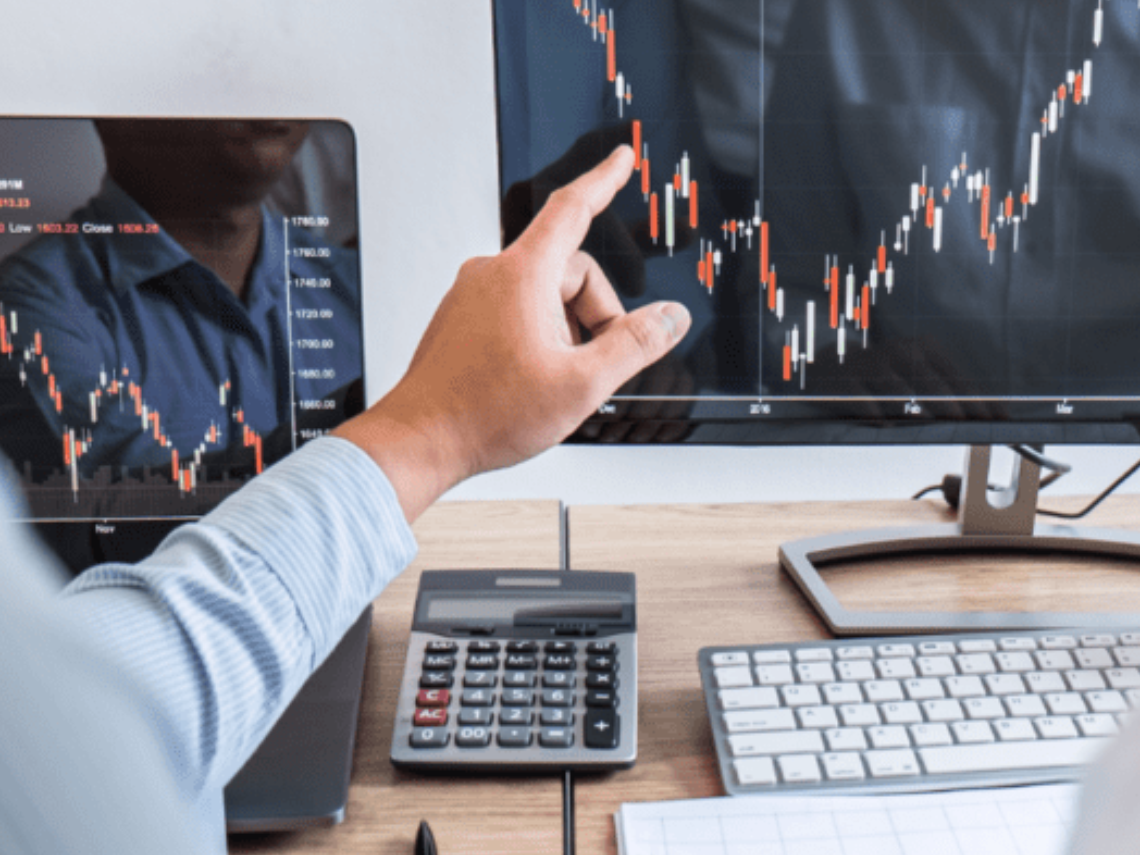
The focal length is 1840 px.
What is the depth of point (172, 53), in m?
1.222
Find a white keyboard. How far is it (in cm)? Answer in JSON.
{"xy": [925, 710], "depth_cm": 89.6}
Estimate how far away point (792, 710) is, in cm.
89.7
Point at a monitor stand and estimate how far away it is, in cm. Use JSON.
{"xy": [997, 534], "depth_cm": 113.8}
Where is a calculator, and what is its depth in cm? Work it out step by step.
Pixel: (518, 673)
Endpoints: (397, 699), (634, 649)
Span in pixels = sqrt((634 - 397)^2 + (699 - 649)^2) = 242 px
True span ≈ 12.1 cm
Depth = focal length * true span / span in pixels = 1840 * 12.1 / 242 = 92.0 cm
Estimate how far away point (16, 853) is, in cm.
41.2
